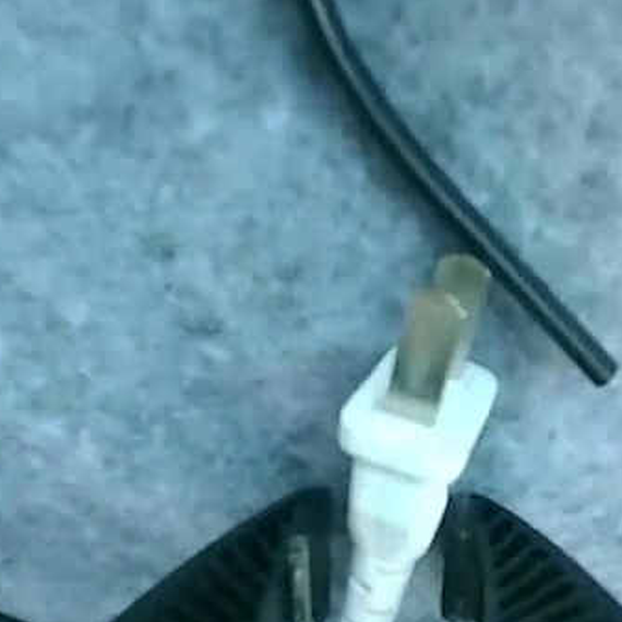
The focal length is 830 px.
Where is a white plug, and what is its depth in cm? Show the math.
Position in the image: (414, 419)
Opposite edges: (340, 421), (460, 475)
Size in pixels = √((460 - 340)² + (475 - 421)²) = 132 px
Real size ≈ 1.5 cm
Depth = focal length · real size / size in pixels = 830 · 1.5 / 132 = 9.4 cm
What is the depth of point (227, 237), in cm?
9.9
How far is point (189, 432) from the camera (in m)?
0.112
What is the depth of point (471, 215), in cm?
9.6
